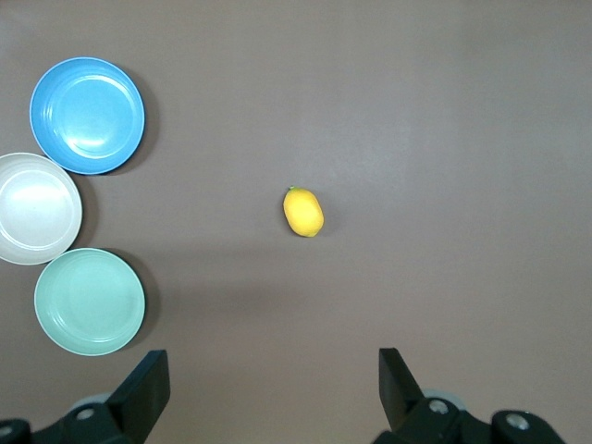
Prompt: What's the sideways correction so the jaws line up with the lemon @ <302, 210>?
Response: right: 23 millimetres

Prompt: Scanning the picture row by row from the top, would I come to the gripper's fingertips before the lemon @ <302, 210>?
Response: no

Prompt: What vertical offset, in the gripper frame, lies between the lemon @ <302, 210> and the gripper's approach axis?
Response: up: 32 millimetres

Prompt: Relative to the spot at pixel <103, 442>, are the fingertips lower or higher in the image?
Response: higher

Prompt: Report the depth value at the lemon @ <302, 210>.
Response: 587 millimetres

